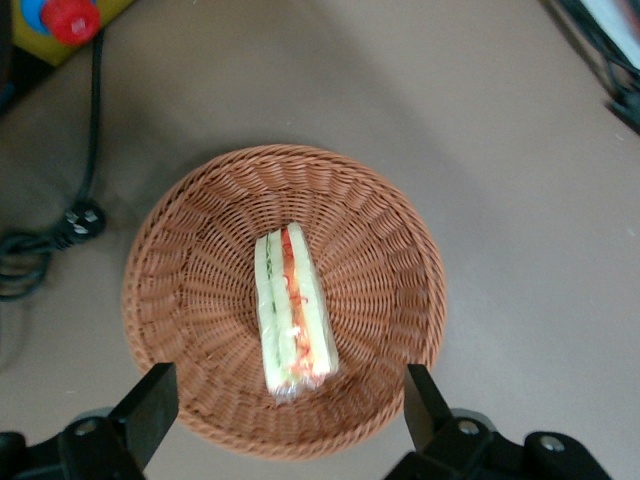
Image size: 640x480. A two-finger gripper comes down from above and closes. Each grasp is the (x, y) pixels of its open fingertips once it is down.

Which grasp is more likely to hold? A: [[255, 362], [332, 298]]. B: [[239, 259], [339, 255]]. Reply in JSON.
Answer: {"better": "A", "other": "slips"}

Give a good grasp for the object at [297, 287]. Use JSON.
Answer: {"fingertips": [[246, 332], [341, 307]]}

